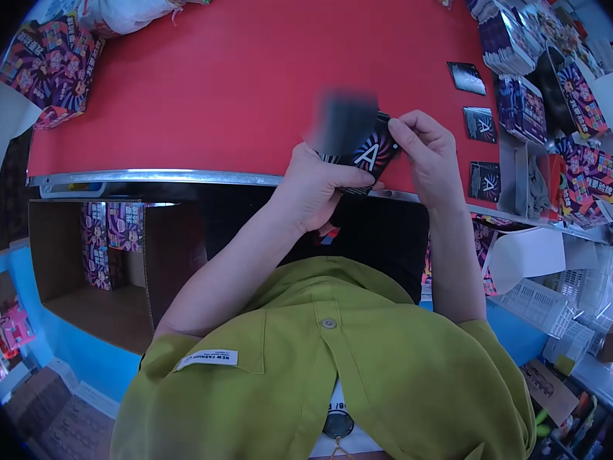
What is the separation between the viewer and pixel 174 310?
24.8 centimetres

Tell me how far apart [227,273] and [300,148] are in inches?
6.12

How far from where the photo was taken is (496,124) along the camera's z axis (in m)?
0.30

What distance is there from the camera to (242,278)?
0.25 m

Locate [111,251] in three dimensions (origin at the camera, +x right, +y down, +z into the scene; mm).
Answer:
(-710, 78, 633)

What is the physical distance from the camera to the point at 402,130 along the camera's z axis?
0.21m

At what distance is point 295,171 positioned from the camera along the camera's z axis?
234mm

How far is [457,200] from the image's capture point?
0.21m

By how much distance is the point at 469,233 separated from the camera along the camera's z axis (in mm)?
229

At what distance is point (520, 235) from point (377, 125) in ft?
2.51

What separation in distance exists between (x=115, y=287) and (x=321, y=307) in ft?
3.15

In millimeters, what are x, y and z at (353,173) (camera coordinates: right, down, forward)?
(46, -56, 225)

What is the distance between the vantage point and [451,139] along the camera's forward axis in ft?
0.65

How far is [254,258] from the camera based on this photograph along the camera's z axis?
245 mm

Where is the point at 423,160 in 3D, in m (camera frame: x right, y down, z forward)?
(0.115, -0.069, 0.205)
